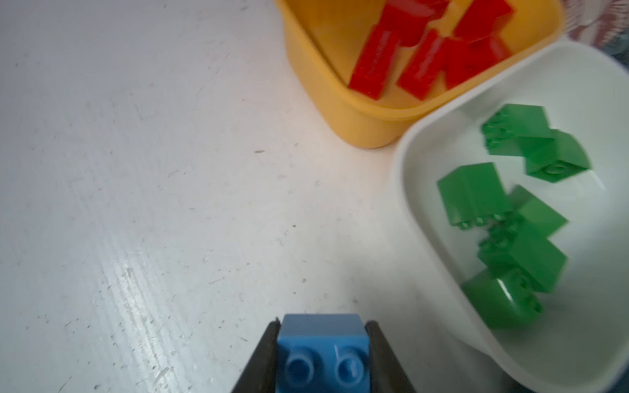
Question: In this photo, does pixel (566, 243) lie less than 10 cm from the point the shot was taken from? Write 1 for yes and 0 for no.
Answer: 0

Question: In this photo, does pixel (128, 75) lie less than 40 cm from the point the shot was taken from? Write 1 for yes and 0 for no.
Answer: 1

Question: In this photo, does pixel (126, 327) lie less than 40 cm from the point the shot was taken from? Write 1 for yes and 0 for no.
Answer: 1

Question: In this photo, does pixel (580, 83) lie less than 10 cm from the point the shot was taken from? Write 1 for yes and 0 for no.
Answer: 0

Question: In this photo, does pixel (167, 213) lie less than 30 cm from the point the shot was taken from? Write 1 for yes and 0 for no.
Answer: 1

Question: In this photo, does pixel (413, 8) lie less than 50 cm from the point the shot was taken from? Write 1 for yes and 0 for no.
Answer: 1

